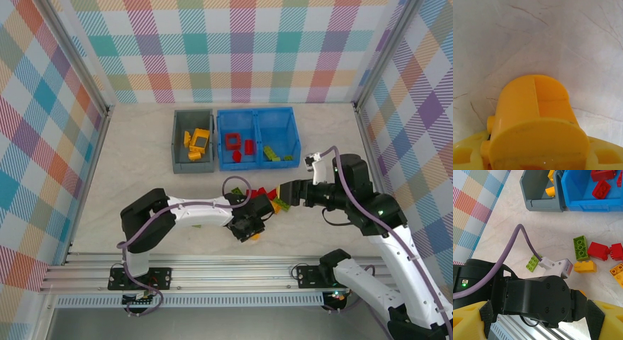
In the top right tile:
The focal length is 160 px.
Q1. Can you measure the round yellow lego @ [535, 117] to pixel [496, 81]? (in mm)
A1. 31 mm

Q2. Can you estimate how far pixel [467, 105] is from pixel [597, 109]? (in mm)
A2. 82 mm

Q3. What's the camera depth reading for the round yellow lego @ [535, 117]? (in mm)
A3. 56 mm

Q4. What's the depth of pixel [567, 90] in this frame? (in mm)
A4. 93 mm

